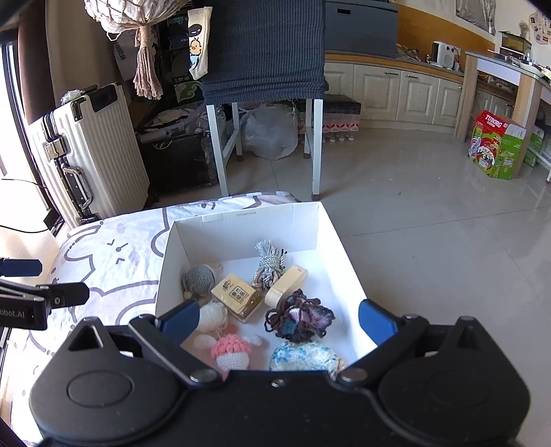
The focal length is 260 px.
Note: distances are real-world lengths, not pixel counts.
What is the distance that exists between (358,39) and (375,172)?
2.786ft

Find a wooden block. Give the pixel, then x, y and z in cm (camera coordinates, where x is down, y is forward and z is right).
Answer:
(286, 286), at (7.5, 39.9, 0.9)

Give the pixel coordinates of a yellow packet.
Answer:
(235,296)

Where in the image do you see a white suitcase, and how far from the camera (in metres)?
[90,151], 0.508 metres

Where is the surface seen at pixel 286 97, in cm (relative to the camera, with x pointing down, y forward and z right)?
(-41.3, 66.9, 1.5)

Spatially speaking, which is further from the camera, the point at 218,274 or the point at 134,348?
the point at 218,274

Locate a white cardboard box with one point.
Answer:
(237,219)

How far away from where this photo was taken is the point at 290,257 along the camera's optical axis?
497 millimetres

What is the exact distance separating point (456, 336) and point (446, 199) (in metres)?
1.10

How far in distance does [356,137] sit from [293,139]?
474 millimetres

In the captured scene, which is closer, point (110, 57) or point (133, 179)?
point (133, 179)

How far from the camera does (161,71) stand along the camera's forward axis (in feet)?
3.54

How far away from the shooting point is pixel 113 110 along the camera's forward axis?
61.3cm

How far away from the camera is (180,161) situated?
922 mm

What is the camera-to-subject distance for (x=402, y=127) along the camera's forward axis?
1521 mm

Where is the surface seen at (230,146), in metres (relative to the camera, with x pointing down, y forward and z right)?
(-0.359, 0.945, -0.195)

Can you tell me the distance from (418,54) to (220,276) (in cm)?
209.6

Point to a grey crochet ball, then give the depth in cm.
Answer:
(199, 279), 40.3 cm

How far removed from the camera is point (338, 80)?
1.29m

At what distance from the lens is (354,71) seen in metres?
1.25

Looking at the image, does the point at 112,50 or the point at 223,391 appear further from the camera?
the point at 112,50

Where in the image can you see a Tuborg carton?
[495,147]

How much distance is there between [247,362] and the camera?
31.7 centimetres
